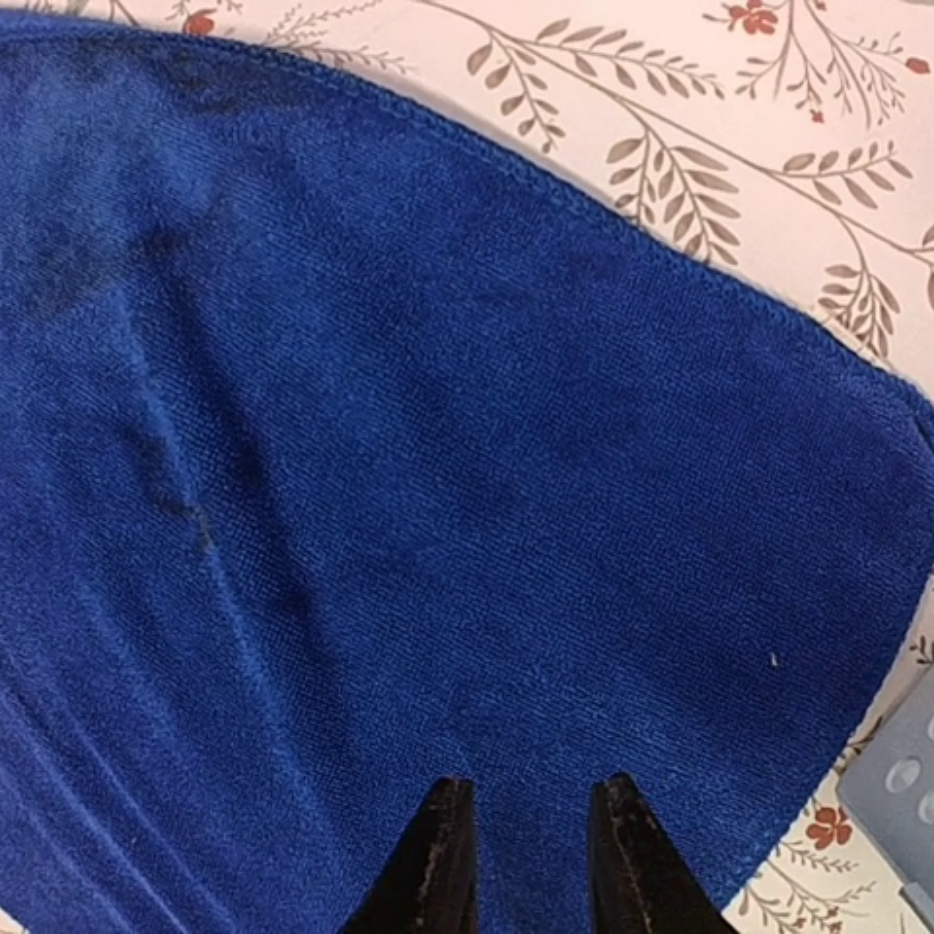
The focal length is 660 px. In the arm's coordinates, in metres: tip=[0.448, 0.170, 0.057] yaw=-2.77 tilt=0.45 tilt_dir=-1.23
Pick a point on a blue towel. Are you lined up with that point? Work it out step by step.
Blue towel: at (339, 467)
Going straight down, the gripper lands at: (526, 702)
Gap right in the picture ~ -0.039 m
Gap up in the picture ~ 0.053 m
Picture right, in the arm's axes = (cos(yaw), sin(yaw)) = (cos(-2.77), sin(-2.77)) = (-0.932, -0.363)
Picture up, in the arm's axes = (-sin(yaw), cos(yaw)) = (0.363, -0.932)
Move = gap right * picture right + gap up * picture up = -0.039 * (-0.932, -0.363) + 0.053 * (0.363, -0.932) = (0.056, -0.035) m
New position = tip + move = (0.448, 0.170) + (0.056, -0.035) = (0.504, 0.135) m
Distance to move = sqrt(0.056**2 + (-0.035)**2) = 0.066 m
Lined up (within 0.02 m)? 0.066 >= 0.02, so no
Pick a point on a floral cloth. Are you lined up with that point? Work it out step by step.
Floral cloth: at (915, 166)
Going straight down, the gripper lands at: (526, 702)
Gap right in the picture ~ 0.106 m
Gap up in the picture ~ 0.128 m
Picture right, in the arm's axes = (cos(yaw), sin(yaw)) = (cos(-2.77), sin(-2.77)) = (-0.932, -0.363)
Picture up, in the arm's axes = (-sin(yaw), cos(yaw)) = (0.363, -0.932)
Move = gap right * picture right + gap up * picture up = 0.106 * (-0.932, -0.363) + 0.128 * (0.363, -0.932) = (-0.052, -0.158) m
New position = tip + move = (0.448, 0.170) + (-0.052, -0.158) = (0.396, 0.012) m
Distance to move = sqrt((-0.052)**2 + (-0.158)**2) = 0.166 m
Lined up (within 0.02 m)? 0.166 >= 0.02, so no
